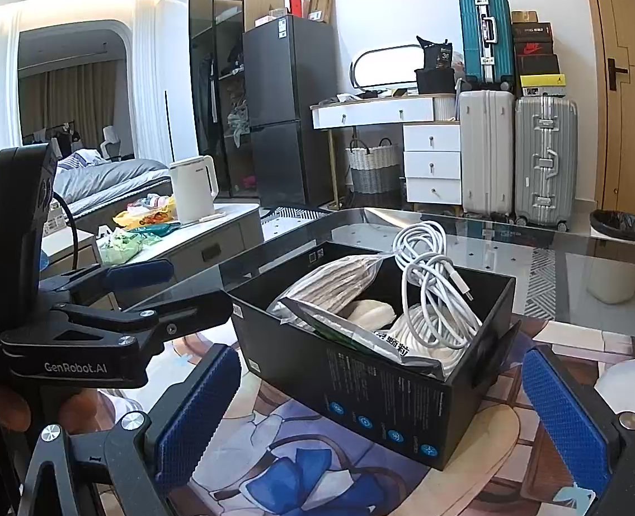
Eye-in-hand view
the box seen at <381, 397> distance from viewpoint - 16 cm
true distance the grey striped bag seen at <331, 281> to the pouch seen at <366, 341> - 9 cm
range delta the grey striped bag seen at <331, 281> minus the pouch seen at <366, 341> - 9 cm
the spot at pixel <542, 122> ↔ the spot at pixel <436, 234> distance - 164 cm
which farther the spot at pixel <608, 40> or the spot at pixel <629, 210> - the spot at pixel <629, 210>
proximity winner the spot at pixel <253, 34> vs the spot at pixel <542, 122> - the spot at pixel <542, 122>
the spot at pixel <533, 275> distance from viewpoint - 37 cm
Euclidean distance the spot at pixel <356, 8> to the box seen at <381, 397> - 274 cm
